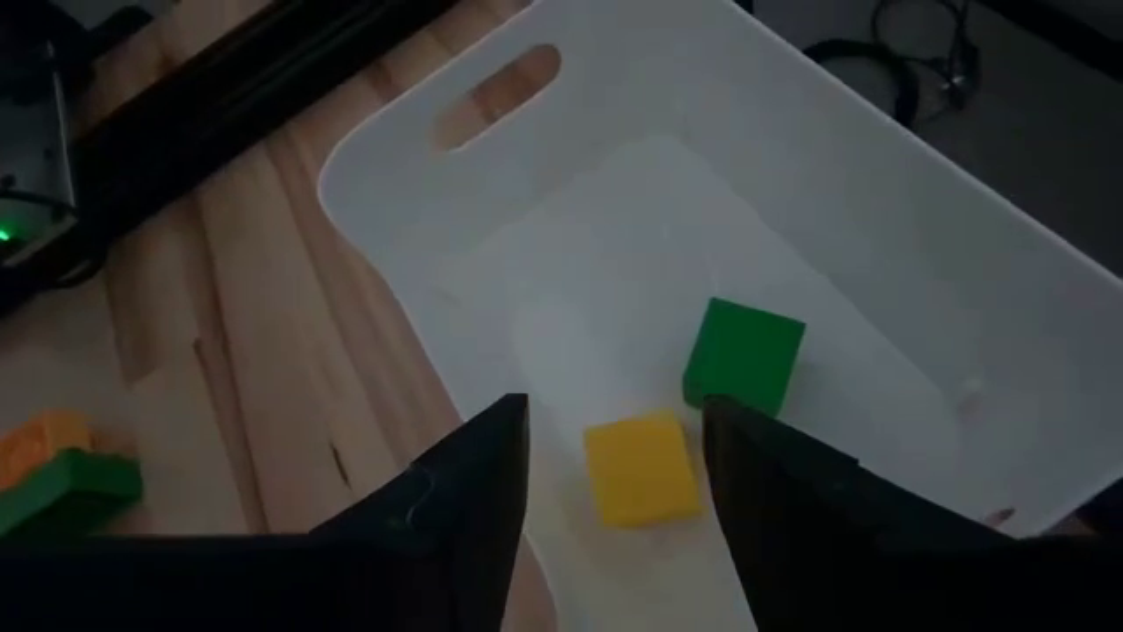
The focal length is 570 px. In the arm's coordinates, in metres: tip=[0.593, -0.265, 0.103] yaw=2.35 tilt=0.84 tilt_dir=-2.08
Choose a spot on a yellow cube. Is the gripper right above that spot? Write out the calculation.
Yellow cube: pixel (639, 466)
Going straight down, the gripper lands at: (670, 475)
Error right in the image ≈ -0.008 m
Error up in the image ≈ 0.003 m
Image right, in the arm's axes = (cos(yaw), sin(yaw)) = (cos(2.35), sin(2.35)) = (-0.703, 0.711)
Image up, in the arm's axes = (-sin(yaw), cos(yaw)) = (-0.711, -0.703)
Move = error right · image right + error up · image up = -0.008 · (-0.703, 0.711) + 0.003 · (-0.711, -0.703) = (0.003, -0.008) m
New position = tip + move = (0.593, -0.265) + (0.003, -0.008) = (0.596, -0.273) m
Length of the move = √(0.003² + (-0.008)²) = 0.009 m
Lined up (within 0.02 m)? 0.009 < 0.02, so yes
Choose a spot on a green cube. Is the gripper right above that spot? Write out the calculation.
Green cube: pixel (743, 357)
Going straight down, the gripper lands at: (670, 475)
Error right in the image ≈ 0.025 m
Error up in the image ≈ 0.034 m
Image right, in the arm's axes = (cos(yaw), sin(yaw)) = (cos(2.35), sin(2.35)) = (-0.703, 0.711)
Image up, in the arm's axes = (-sin(yaw), cos(yaw)) = (-0.711, -0.703)
Move = error right · image right + error up · image up = 0.025 · (-0.703, 0.711) + 0.034 · (-0.711, -0.703) = (-0.042, -0.006) m
New position = tip + move = (0.593, -0.265) + (-0.042, -0.006) = (0.551, -0.271) m
Length of the move = √((-0.042)² + (-0.006)²) = 0.042 m
Lined up (within 0.02 m)? 0.042 ≥ 0.02, so no
